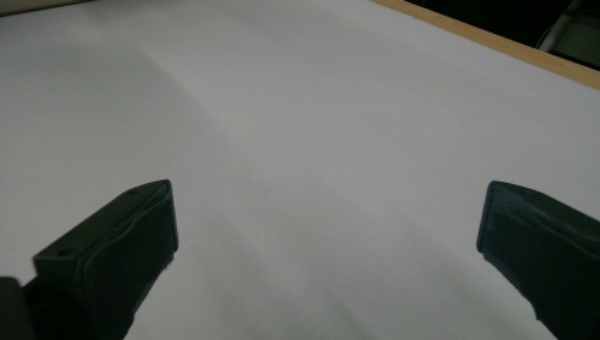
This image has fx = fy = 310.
Question: Find the distance between the spot at pixel [262, 255] and the camera. Reply in plain English.
Answer: Along the camera's viewing axis, the spot at pixel [262, 255] is 5.9 in out.

Question: Let me know how far beyond the spot at pixel [326, 313] the bare white bench at [304, 142] sits along the viewing direction. Reply in plain English.
Answer: The range offset of the bare white bench at [304, 142] beyond the spot at pixel [326, 313] is 2.9 in.

Question: the spot at pixel [361, 201] or the spot at pixel [552, 46] nearer to camera
Reply in plain English.
Answer: Comparing the spot at pixel [361, 201] and the spot at pixel [552, 46], the smaller distance from the camera belongs to the spot at pixel [361, 201].

Question: The spot at pixel [259, 169] vs the spot at pixel [532, 112], which is nearer the lens? Reply in plain English.
Answer: Of the spot at pixel [259, 169] and the spot at pixel [532, 112], the shallower in depth is the spot at pixel [259, 169].

